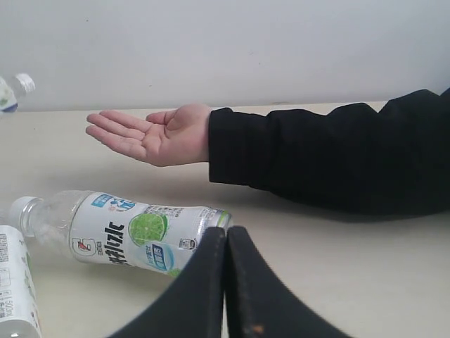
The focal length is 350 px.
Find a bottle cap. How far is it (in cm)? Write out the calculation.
Position in the image: (21, 204)
Edge pixels: (20, 231), (23, 197)
Apparent size = √((23 - 20)² + (231 - 197)²) = 34 px
True size ≈ 3.6 cm
Distance from the camera = focal length × true size / apparent size = 350 × 3.6 / 34 = 37.1 cm
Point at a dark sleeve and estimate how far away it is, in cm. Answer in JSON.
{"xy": [356, 158], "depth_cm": 34.3}
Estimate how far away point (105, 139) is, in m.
0.387
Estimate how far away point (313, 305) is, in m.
0.314
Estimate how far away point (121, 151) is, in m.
0.379
